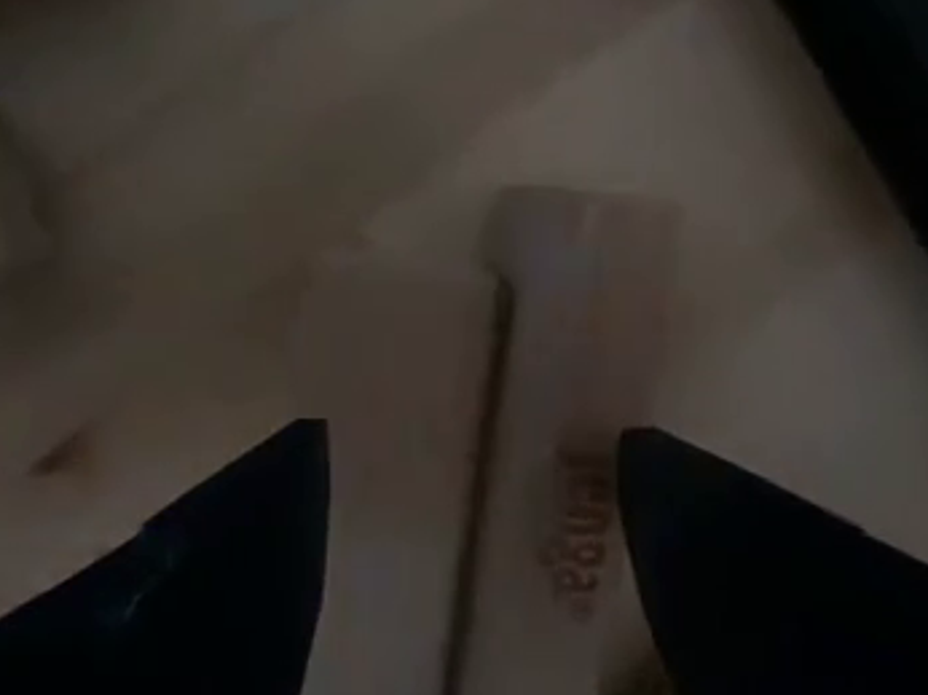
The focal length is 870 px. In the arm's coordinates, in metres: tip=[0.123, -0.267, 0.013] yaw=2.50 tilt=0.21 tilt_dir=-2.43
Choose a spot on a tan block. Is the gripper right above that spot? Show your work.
Tan block: pixel (569, 476)
Going straight down, the gripper lands at: (481, 440)
Gap right in the image ≈ 0.011 m
Gap up in the image ≈ -0.003 m
Image right, in the arm's axes = (cos(yaw), sin(yaw)) = (cos(2.50), sin(2.50)) = (-0.801, 0.598)
Image up, in the arm's axes = (-sin(yaw), cos(yaw)) = (-0.598, -0.801)
Move = gap right · image right + gap up · image up = 0.011 · (-0.801, 0.598) + (-0.003) · (-0.598, -0.801) = (-0.007, 0.009) m
Goal = tip + move = (0.123, -0.267) + (-0.007, 0.009) = (0.116, -0.258) m
Length of the move = √((-0.007)² + 0.009²) = 0.011 m
Lined up (within 0.02 m)? 0.011 < 0.02, so yes
